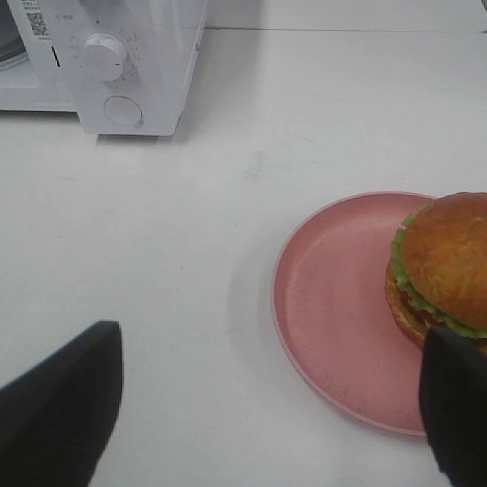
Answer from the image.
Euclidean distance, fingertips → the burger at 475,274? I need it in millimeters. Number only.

226

